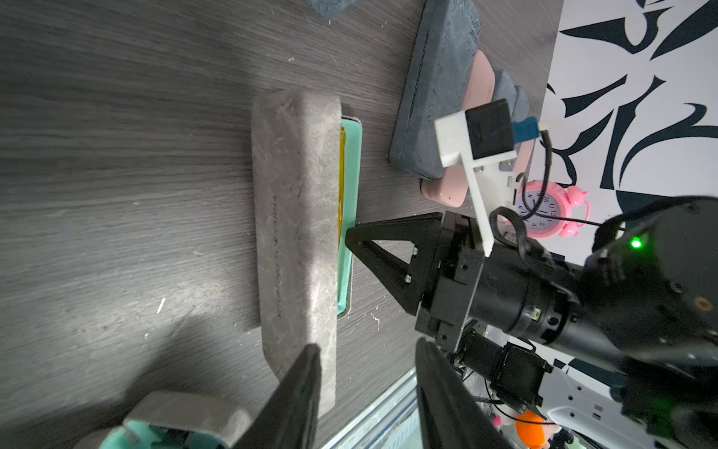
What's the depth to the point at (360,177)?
22.9 cm.
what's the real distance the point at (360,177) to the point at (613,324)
18.4 cm.
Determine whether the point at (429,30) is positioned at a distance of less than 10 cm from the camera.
No.
